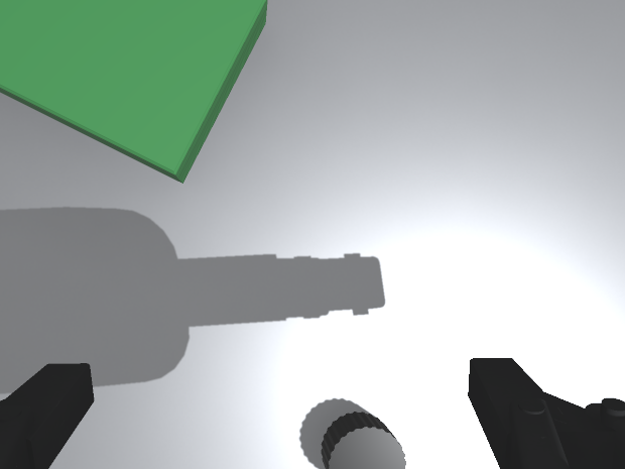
How distant is the box @ 102,61 from the cap @ 362,449 in metres? Return JSON. -> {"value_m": 0.128}
How distant is pixel 408,458 from pixel 121,222 in metres? Return JSON. -> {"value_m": 0.115}
How distant is pixel 345,1 from pixel 162,396 in metres? Return JSON. -> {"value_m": 0.135}
How distant is pixel 456,362 from pixel 88,210 in metres? Return JSON. -> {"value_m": 0.123}
In this image, which is closer: pixel 456,362 or the box @ 102,61? Return JSON. -> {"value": "box @ 102,61"}
